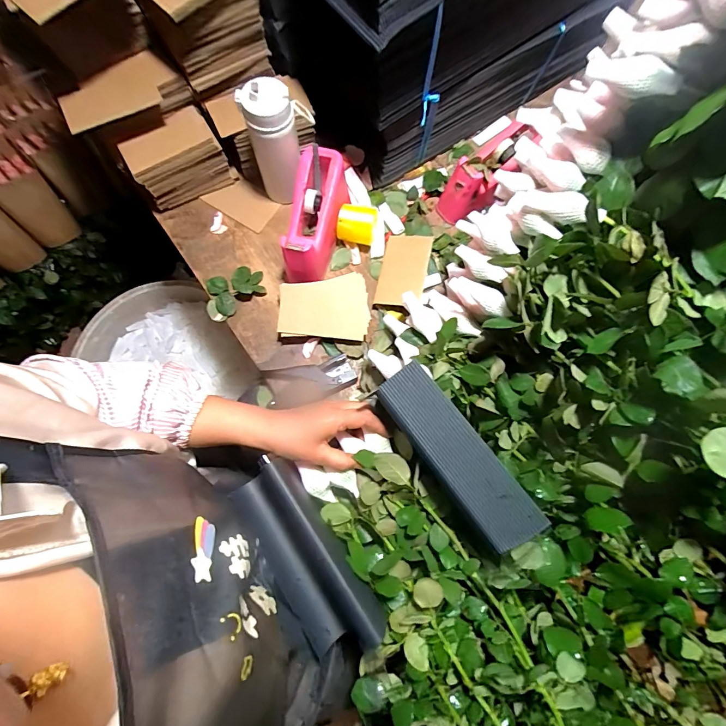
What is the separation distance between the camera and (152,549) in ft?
0.824

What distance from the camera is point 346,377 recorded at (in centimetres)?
58.2

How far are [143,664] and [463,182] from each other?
0.673 metres

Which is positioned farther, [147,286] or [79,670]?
[147,286]

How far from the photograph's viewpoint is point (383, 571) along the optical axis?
1.399 ft

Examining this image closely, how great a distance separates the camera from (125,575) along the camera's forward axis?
0.226 metres

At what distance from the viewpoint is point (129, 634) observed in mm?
211

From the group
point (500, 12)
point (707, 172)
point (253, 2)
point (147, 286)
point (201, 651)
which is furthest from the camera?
point (147, 286)

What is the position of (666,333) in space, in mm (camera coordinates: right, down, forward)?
(319, -31, 381)

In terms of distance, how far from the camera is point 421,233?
2.150 ft

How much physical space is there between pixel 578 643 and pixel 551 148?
608 mm

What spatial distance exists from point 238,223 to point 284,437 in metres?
0.457

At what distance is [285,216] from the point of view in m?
0.692

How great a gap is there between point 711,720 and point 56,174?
1.905m

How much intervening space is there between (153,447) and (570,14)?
89.4 cm

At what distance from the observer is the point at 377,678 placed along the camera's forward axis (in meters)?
0.426

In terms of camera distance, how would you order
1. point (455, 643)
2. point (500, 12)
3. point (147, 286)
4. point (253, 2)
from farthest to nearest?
point (147, 286)
point (253, 2)
point (500, 12)
point (455, 643)

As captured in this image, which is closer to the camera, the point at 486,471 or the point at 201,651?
the point at 201,651

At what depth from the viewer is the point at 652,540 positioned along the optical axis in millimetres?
451

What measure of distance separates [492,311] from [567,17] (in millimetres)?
553

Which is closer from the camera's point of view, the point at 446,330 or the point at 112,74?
the point at 446,330

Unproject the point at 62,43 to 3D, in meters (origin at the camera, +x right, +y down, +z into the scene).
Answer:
(-0.454, -0.483, 0.549)

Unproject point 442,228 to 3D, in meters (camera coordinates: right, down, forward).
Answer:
(0.147, -0.249, 0.670)
